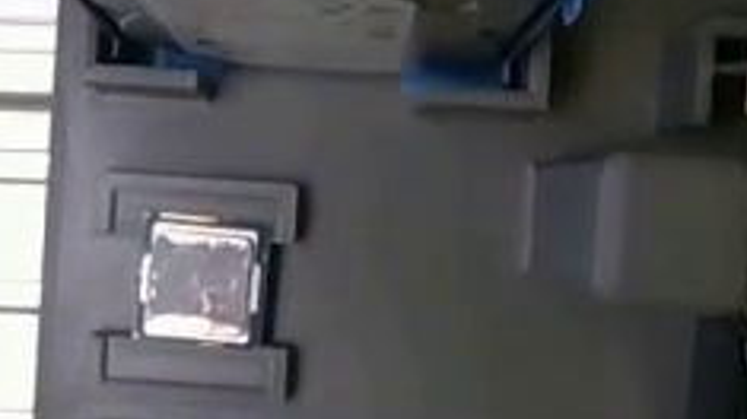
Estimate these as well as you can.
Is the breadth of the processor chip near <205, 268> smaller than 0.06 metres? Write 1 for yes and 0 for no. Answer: 1
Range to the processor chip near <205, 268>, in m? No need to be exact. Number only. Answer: 0.36
